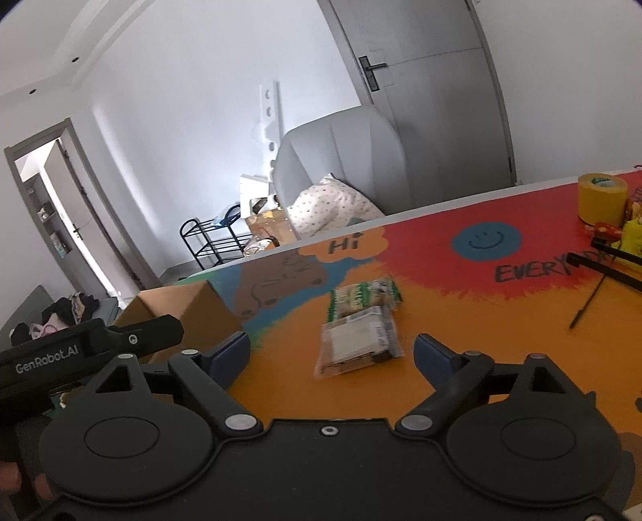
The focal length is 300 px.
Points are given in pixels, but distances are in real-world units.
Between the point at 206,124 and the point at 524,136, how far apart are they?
208.5cm

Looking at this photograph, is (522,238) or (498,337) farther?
(522,238)

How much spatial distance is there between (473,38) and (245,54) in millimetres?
1439

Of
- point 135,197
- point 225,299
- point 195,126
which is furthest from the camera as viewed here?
point 135,197

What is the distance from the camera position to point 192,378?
0.073 m

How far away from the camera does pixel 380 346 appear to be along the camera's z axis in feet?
0.843

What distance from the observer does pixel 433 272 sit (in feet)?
1.142

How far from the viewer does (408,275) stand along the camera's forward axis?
361 mm

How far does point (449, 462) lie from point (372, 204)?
0.981 metres

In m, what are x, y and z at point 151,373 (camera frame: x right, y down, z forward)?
(-0.055, 0.034, 0.076)

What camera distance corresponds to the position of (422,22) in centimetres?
126.5

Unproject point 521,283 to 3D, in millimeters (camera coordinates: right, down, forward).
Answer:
(204, 20, 273)

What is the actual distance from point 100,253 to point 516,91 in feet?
12.728

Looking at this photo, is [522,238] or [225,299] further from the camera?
[225,299]

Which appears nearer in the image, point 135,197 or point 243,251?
point 243,251

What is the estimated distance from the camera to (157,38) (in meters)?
1.492

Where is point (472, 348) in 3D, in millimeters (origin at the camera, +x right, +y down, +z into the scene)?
(127, 76, 239)

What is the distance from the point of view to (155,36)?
4.861ft

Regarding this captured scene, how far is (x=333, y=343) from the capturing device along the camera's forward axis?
28.4 centimetres

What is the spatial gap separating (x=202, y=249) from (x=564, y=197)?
256.0 centimetres

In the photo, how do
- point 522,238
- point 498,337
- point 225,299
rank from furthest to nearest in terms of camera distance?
point 225,299
point 522,238
point 498,337

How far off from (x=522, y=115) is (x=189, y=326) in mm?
1740

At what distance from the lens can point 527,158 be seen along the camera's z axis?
1.360 metres
